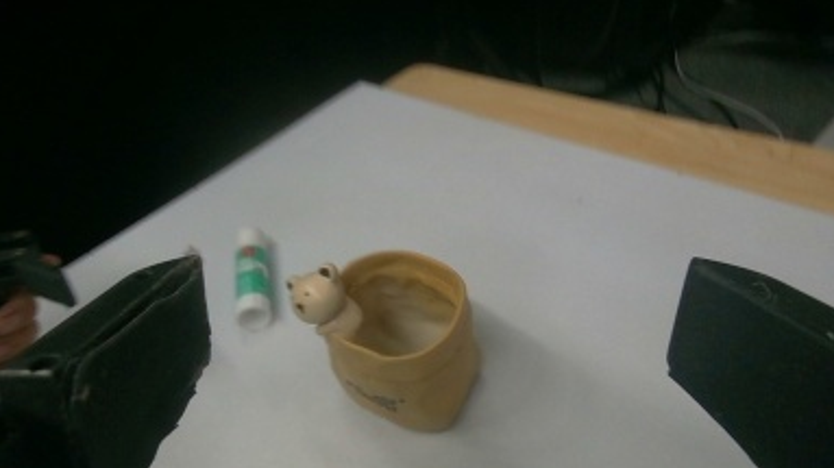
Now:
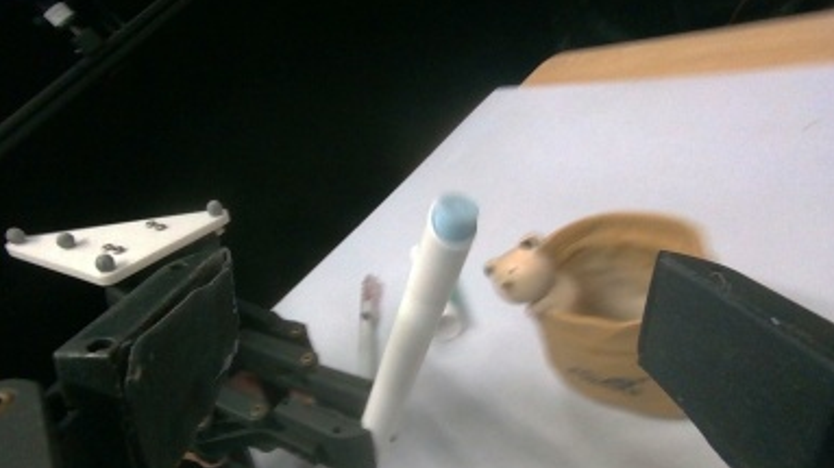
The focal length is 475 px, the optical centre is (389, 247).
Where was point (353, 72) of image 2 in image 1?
[225, 13]
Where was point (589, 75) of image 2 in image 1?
[442, 96]
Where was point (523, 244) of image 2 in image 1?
[322, 271]
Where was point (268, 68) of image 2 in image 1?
out of view
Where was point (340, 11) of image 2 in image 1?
out of view
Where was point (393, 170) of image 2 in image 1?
[250, 128]
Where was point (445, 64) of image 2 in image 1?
[325, 32]
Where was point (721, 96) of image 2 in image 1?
[531, 154]
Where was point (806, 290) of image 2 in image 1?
[540, 337]
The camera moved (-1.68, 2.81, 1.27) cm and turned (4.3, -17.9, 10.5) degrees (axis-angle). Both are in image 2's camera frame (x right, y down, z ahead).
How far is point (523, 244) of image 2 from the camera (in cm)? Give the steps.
Same point in image 1: (322, 271)
Lens distortion: small
Corrected for the turn = (322, 271) rotated by (-4.3, 17.9, -10.5) degrees = (480, 306)
Disparity in y = 306 − 244 = 62 px
Pixels from centre = 306 − 247 = 59 px
Depth = (focal length × move down − pixels from centre × move ahead) / disparity = (475 × 2.81 − 59 × 1.27) / 62 = (1334.75 − 74.93) / 62 = 1259.82 / 62 = 20.3 cm
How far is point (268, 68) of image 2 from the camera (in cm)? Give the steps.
Same point in image 1: out of view, so can't triangulate
Depth ≈ 107.9 cm
